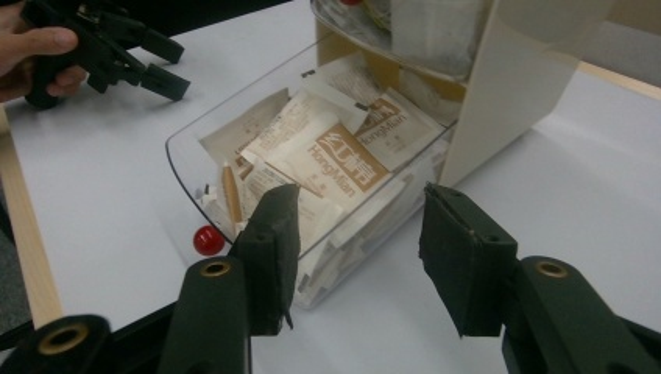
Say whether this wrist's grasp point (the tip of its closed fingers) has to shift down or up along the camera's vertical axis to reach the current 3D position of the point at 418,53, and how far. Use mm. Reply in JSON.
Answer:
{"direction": "up", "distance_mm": 70}

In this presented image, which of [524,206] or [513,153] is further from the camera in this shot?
[513,153]

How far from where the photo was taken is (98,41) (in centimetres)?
27.6

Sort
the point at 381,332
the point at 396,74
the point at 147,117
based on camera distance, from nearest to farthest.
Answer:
the point at 381,332, the point at 396,74, the point at 147,117

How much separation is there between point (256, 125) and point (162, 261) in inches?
4.20

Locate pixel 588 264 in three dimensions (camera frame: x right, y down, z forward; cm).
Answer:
(16.1, 4.8, 20.9)

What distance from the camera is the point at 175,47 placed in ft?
1.237

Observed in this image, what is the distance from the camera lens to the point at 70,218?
0.781 ft

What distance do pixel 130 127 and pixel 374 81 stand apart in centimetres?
22.6

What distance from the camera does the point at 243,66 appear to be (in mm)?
383

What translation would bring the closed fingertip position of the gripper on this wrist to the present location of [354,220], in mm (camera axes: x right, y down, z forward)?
(4, 11, 62)

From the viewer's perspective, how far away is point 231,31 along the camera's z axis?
1.454ft

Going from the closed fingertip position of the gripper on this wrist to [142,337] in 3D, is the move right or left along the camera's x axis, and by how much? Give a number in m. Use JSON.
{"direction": "left", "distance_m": 0.043}

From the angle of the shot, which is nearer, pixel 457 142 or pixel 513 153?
pixel 457 142

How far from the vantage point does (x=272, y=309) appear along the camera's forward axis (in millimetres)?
74

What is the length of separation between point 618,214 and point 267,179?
24.1 centimetres

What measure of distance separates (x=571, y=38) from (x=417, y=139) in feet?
0.378

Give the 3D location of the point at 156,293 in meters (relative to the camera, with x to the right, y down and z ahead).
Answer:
(-0.103, 0.064, 0.200)

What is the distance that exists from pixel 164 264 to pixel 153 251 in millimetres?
13

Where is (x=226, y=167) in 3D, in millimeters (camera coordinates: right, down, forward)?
(-65, -12, 213)

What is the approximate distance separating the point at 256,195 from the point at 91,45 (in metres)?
0.215

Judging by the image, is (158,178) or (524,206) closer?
(524,206)

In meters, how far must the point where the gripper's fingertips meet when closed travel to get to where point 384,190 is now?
0.068

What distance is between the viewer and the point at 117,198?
0.821 ft

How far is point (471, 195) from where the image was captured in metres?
0.247

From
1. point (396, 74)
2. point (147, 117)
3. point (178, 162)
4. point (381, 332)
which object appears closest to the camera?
point (381, 332)

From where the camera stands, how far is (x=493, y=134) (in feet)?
0.723
